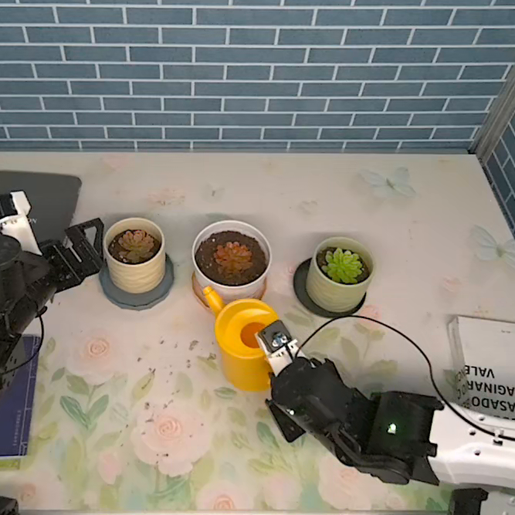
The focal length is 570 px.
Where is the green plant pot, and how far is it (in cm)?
(340, 270), 94.0 cm
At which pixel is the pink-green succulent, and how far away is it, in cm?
(130, 245), 97.1 cm
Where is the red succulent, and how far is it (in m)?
(234, 257), 0.935 m
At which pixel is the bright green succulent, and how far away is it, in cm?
(343, 265), 94.7 cm
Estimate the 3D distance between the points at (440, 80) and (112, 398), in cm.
86.5
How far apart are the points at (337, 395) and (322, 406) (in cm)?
2.1
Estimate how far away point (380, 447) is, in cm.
56.6
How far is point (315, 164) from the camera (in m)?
1.244
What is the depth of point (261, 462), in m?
0.834
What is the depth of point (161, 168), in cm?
122.7
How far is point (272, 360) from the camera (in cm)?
71.9
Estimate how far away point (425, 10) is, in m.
1.014
